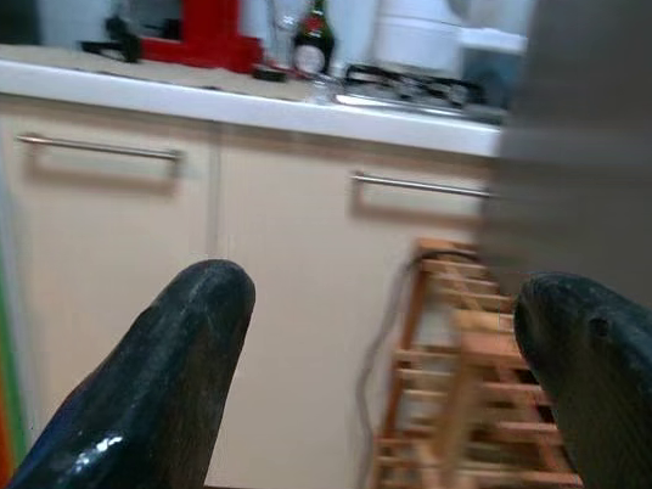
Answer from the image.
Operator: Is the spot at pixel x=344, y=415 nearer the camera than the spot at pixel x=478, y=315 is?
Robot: nope
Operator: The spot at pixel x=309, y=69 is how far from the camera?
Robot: approximately 40.8 inches
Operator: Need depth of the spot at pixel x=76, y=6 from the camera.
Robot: approximately 41.6 inches
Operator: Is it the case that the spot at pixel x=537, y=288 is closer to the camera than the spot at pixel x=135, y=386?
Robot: nope
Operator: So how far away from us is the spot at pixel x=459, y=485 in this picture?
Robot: approximately 19.9 inches
